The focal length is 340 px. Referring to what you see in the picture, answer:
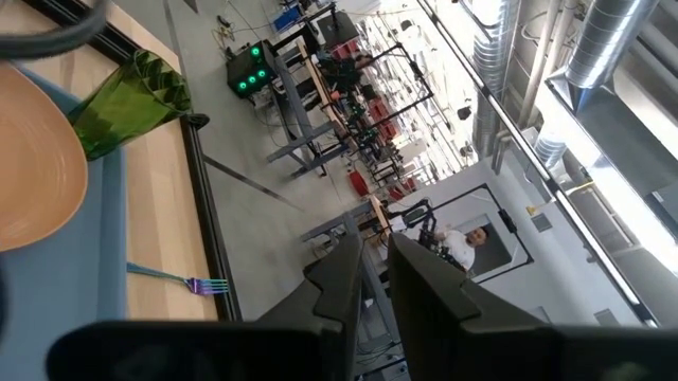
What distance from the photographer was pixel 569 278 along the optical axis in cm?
363.5

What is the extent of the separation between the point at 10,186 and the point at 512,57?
427.0 cm

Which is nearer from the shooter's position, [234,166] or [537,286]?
[234,166]

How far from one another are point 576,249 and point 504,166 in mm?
1186

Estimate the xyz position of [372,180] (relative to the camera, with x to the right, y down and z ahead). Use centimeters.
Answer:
(44.6, -12.7, 454.0)

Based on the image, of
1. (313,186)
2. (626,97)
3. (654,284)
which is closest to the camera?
(626,97)

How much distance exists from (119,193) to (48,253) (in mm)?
119

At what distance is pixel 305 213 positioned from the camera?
3.978 metres

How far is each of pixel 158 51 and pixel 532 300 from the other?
414.5cm

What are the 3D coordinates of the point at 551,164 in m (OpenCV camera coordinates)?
(2.129, -0.255, 3.403)

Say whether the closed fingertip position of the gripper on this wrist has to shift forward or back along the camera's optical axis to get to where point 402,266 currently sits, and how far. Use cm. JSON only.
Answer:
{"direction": "back", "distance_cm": 2.6}

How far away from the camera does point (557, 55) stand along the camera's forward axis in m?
2.981

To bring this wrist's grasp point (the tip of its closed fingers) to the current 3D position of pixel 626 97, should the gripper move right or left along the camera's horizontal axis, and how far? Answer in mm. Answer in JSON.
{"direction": "right", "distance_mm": 2005}

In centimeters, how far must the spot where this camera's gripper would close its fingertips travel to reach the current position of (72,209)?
40.8

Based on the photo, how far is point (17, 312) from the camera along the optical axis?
318 mm

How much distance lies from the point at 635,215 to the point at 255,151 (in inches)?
127.68

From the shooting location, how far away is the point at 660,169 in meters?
2.283

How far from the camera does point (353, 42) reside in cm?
353.0

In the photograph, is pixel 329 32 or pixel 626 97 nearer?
pixel 626 97

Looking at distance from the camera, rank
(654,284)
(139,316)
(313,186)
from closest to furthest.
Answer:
(139,316), (654,284), (313,186)

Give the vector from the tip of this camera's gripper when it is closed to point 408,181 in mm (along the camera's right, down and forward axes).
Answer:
(888, -129, 4311)

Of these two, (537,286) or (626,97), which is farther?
(537,286)

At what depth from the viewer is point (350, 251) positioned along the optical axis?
0.086 metres

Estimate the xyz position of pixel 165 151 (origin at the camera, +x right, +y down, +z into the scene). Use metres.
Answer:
(-0.325, -0.072, 0.642)

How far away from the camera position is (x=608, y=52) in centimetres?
205.5

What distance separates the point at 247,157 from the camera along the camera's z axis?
3.242m

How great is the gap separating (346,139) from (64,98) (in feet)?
10.224
